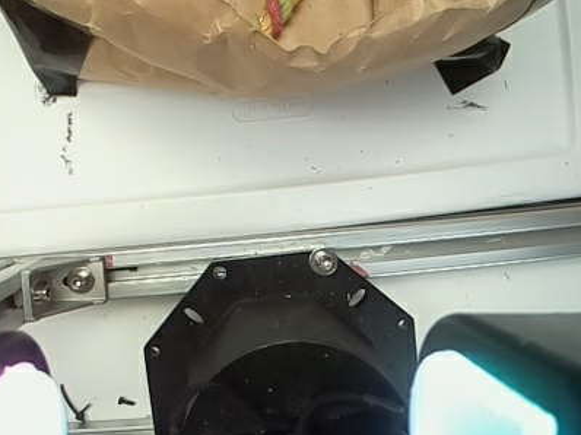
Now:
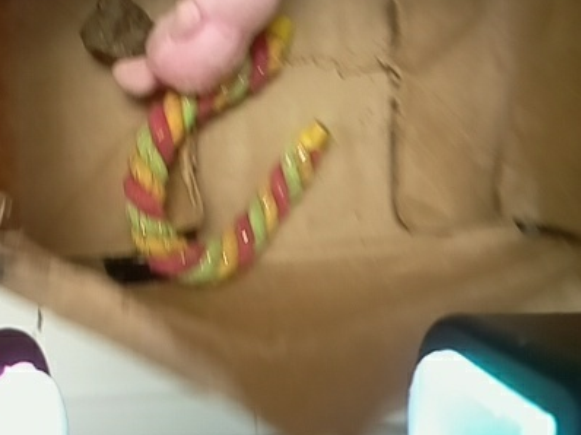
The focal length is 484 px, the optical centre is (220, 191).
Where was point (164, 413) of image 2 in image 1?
[179, 206]
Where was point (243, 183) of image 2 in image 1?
[242, 7]
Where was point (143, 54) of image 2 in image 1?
out of view
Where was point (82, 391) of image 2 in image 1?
[109, 190]
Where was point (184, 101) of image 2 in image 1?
out of view
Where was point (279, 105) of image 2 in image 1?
out of view
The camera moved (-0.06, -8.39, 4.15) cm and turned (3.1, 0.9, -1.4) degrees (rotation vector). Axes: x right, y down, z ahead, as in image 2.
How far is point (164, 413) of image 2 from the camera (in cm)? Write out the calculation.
Match in image 1: (179, 206)
Lens distortion: small
With the camera's turn undone = (179, 206) rotated by (-3.1, -0.9, 1.4) degrees = (171, 231)
Shift in y = 231 - 413 = -182 px
Pixels from centre = 231 - 191 = 40 px
Depth = (focal length * move down - pixels from centre * move ahead) / shift = (484 * (-8.39) - 40 * 4.15) / (-182) = (-4060.76 - 166) / (-182) = -4226.76 / (-182) = 23.2 cm
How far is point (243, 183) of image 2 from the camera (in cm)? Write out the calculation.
Match in image 1: (242, 7)
Lens distortion: small
With the camera's turn undone = (242, 7) rotated by (-3.1, -0.9, 1.4) degrees = (238, 37)
Shift in y = 37 - 183 = -146 px
Pixels from centre = 37 - 191 = -154 px
Depth = (focal length * move down - pixels from centre * move ahead) / shift = (484 * (-8.39) - (-154) * 4.15) / (-146) = (-4060.76 - (-639.1)) / (-146) = -3421.66 / (-146) = 23.4 cm
